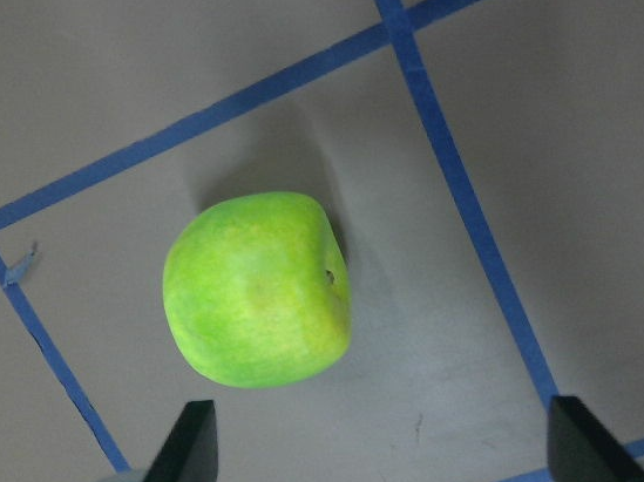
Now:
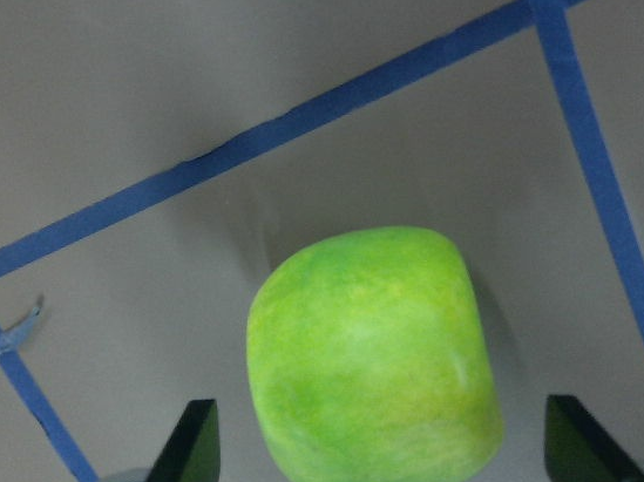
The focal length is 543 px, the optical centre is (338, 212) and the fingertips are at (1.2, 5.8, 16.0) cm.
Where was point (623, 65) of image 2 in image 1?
[463, 75]
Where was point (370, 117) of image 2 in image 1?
[274, 111]
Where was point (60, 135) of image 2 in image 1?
[47, 119]
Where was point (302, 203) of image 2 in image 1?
[227, 175]
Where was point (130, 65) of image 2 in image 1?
[96, 67]
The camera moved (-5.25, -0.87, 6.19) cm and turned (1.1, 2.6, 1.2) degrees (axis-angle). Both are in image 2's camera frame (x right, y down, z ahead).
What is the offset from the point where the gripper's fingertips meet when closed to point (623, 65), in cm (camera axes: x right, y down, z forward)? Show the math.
Match in image 1: (463, 75)
Lens distortion: small
With the camera's turn undone = (463, 75) rotated by (-1.1, -2.6, -1.2) degrees = (434, 85)
Shift in x = 434 − 623 = -189 px
Pixels from centre = 434 − 338 = 96 px
Depth = (focal length × move right − pixels from centre × move ahead) / shift = (543 × (-5.25) − 96 × 6.19) / (-189) = (-2850.75 − 594.24) / (-189) = -3444.99 / (-189) = 18.2 cm
Right of the camera = (x − centre x) × depth / focal length = (623 − 338) × 18.2 / 543 = 9.6 cm
Down from the camera = (y − centre y) × depth / focal length = (65 − 212) × 18.2 / 543 = -4.9 cm
Offset = (right, down, depth) − fingertips = (9.6, -4.9, 18.2) − (1.2, 5.8, 16.0) = (8.4, -10.7, 2.2) cm
Between the fingers? no
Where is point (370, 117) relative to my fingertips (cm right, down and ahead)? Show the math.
Match in image 1: (274, 111)
Lens distortion: small
With the camera's turn undone = (274, 111) rotated by (-1.1, -2.6, -1.2) degrees = (247, 123)
Shift in x = 247 − 370 = -123 px
Pixels from centre = 247 − 338 = -91 px
Depth = (focal length × move right − pixels from centre × move ahead) / shift = (543 × (-5.25) − (-91) × 6.19) / (-123) = (-2850.75 − (-563.29)) / (-123) = -2287.46 / (-123) = 18.6 cm
Right of the camera = (x − centre x) × depth / focal length = (370 − 338) × 18.6 / 543 = 1.1 cm
Down from the camera = (y − centre y) × depth / focal length = (117 − 212) × 18.6 / 543 = -3.3 cm
Offset = (right, down, depth) − fingertips = (1.1, -3.3, 18.6) − (1.2, 5.8, 16.0) = (-0.1, -9.1, 2.6) cm
Between the fingers? no
